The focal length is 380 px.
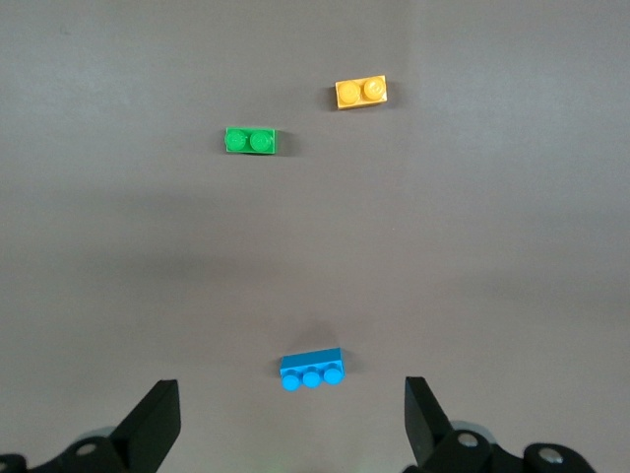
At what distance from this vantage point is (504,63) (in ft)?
1.636

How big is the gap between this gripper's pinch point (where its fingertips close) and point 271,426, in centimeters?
56.1

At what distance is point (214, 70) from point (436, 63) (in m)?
0.296

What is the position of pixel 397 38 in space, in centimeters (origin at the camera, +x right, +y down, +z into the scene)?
(10.3, -26.3, 49.4)

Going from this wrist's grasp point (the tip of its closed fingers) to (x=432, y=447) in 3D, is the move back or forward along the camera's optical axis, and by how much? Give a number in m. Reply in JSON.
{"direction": "back", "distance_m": 0.049}

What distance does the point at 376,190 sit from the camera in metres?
0.547

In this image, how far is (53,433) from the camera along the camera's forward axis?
0.669 meters

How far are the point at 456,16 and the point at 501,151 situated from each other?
18.6 centimetres

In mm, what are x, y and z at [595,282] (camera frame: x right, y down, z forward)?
(421, 63, 575)

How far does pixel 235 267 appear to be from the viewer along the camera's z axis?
581 millimetres

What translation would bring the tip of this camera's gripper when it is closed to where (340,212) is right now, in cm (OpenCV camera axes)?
(4.2, -10.3, 39.2)

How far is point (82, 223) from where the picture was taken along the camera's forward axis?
1.859ft

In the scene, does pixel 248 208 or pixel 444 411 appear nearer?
pixel 248 208

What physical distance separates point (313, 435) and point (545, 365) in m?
0.405

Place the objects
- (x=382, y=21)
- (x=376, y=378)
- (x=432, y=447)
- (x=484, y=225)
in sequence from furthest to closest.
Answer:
(x=376, y=378) → (x=484, y=225) → (x=382, y=21) → (x=432, y=447)

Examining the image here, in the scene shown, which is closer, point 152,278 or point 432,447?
point 432,447

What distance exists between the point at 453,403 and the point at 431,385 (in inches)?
2.07

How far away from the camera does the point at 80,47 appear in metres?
0.503

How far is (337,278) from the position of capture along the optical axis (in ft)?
1.910

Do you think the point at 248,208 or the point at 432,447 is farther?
the point at 248,208

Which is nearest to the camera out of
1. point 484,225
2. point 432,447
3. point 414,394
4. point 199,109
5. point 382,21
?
point 432,447

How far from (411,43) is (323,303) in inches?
15.13

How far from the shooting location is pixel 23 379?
2.098 ft

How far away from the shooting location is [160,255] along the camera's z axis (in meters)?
0.578

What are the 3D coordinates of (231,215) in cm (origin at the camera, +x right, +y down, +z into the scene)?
(-12.6, -3.7, 56.0)

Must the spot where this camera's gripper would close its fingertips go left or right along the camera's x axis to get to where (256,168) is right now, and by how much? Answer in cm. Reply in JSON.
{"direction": "left", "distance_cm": 7.7}

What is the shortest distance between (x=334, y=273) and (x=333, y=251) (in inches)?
1.35
